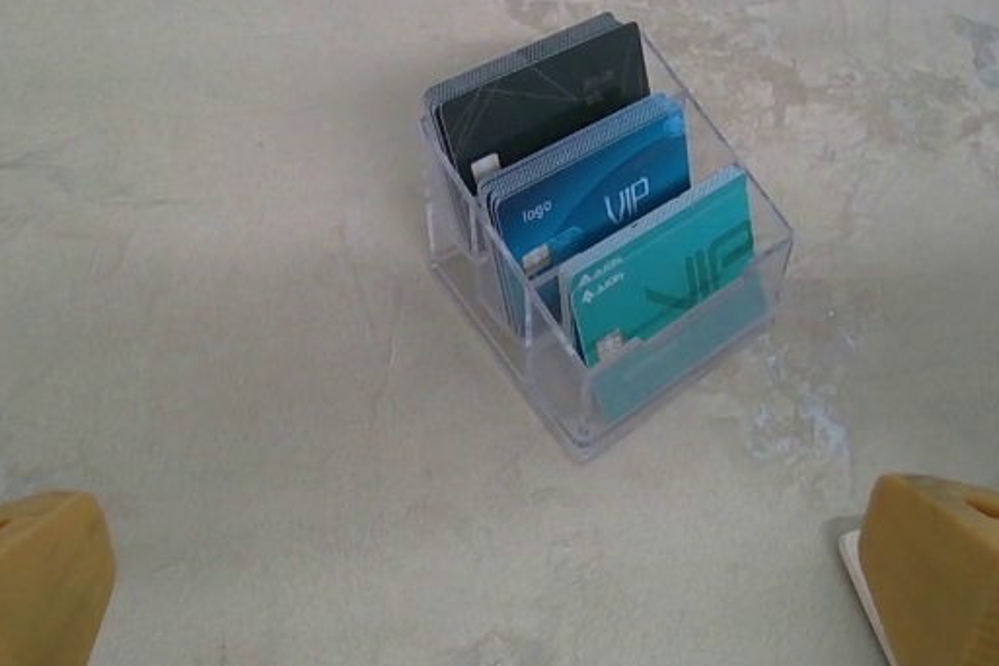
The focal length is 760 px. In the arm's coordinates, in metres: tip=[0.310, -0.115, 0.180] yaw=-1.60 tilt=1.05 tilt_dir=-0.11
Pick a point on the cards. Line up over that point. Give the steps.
Cards: pixel (608, 217)
Going straight down, the gripper lands at: (394, 649)
Gap right in the picture ≈ 0.065 m
Gap up in the picture ≈ 0.134 m
Picture right, in the arm's axes = (cos(yaw), sin(yaw)) = (cos(-1.60), sin(-1.60)) = (-0.029, -1.000)
Picture up, in the arm's axes = (-sin(yaw), cos(yaw)) = (1.000, -0.029)
Move = gap right × picture right + gap up × picture up = 0.065 × (-0.029, -1.000) + 0.134 × (1.000, -0.029) = (0.132, -0.069) m
Target = tip + move = (0.310, -0.115) + (0.132, -0.069) = (0.442, -0.184) m
Length of the move = √(0.132² + (-0.069)²) = 0.149 m
Already lined up (within 0.02 m)? 0.149 ≥ 0.02, so no
